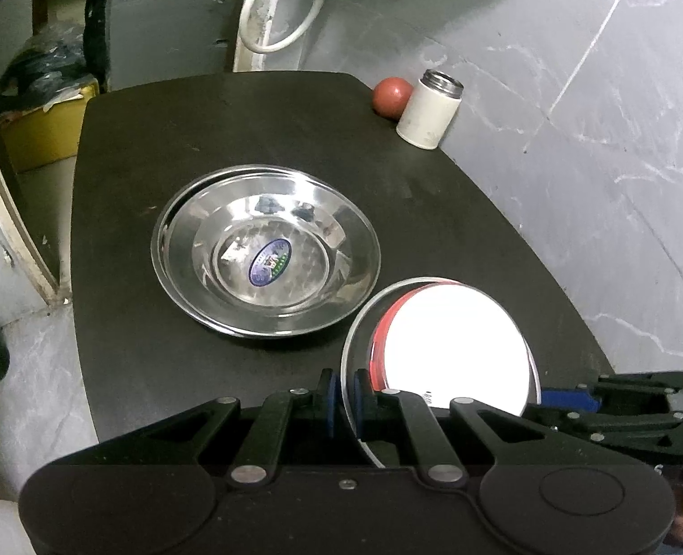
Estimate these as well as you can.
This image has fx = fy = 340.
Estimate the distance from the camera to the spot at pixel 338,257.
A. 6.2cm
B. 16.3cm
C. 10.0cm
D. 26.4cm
D.
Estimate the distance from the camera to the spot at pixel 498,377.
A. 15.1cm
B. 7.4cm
A.
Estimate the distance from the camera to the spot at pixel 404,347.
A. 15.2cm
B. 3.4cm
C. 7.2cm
A.
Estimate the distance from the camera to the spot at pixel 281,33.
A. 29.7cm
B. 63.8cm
B.
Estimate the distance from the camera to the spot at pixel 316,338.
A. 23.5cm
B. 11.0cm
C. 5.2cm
A.
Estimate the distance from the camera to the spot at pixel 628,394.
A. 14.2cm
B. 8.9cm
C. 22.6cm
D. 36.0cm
A.
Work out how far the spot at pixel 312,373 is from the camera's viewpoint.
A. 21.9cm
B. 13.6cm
A.
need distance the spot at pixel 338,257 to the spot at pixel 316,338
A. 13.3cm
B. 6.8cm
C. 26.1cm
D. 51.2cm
B.
